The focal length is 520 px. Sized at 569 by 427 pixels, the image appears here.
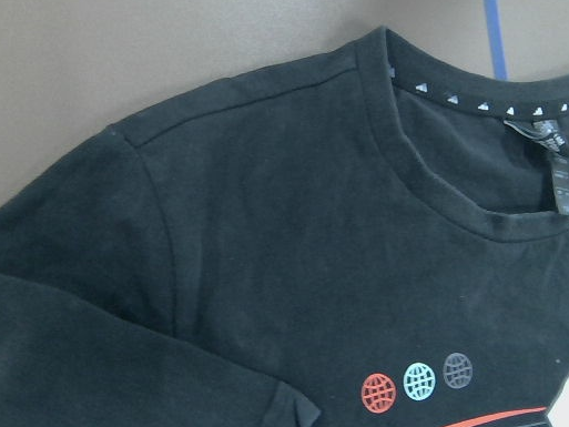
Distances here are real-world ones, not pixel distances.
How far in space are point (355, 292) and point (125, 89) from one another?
0.451 feet

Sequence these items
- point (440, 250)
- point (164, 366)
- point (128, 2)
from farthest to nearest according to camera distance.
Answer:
point (440, 250), point (128, 2), point (164, 366)

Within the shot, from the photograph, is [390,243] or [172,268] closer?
[172,268]

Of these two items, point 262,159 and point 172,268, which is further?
point 262,159

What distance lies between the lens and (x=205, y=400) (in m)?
0.209

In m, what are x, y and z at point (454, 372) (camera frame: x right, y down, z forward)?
(0.085, 0.079, 0.253)

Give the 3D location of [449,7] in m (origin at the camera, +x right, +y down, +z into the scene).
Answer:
(0.096, -0.120, 0.297)

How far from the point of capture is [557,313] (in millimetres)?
283

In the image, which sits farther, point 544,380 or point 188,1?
point 544,380

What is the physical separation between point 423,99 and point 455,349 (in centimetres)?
13.4

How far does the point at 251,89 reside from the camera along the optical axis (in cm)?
24.1

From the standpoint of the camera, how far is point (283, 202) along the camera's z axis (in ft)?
0.783

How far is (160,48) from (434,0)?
161 millimetres

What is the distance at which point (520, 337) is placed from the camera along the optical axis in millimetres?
272

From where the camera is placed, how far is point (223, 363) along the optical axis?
0.213 meters

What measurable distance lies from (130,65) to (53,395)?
0.138 metres

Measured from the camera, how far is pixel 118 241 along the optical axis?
212 mm

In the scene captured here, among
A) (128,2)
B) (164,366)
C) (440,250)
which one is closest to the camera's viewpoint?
(164,366)

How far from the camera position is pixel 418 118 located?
0.890ft

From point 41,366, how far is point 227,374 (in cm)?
6.9

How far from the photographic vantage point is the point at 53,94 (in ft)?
0.714

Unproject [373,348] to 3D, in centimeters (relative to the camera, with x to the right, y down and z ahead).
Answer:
(4.2, 6.4, 24.0)

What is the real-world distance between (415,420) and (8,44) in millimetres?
243
